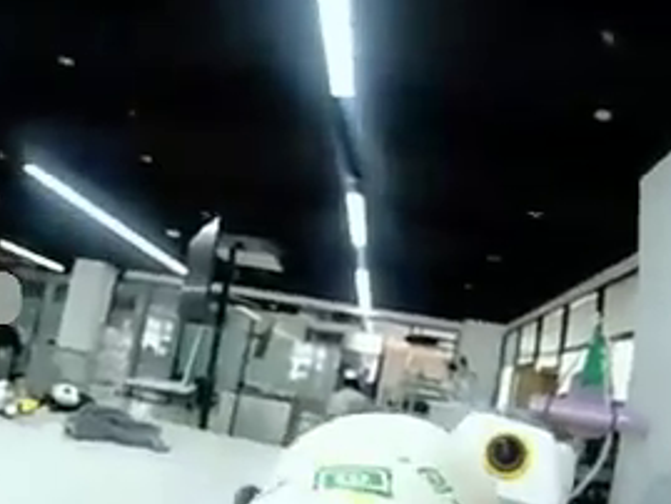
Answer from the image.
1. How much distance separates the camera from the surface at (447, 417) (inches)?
111.6 in.
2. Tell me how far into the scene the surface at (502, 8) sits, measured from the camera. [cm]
220.5 cm.
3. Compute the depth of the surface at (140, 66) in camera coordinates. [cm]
306.1 cm.
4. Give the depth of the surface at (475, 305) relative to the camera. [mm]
5454 mm.
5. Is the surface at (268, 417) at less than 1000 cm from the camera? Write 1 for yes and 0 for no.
1
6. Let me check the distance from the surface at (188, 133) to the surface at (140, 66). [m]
0.795 m.
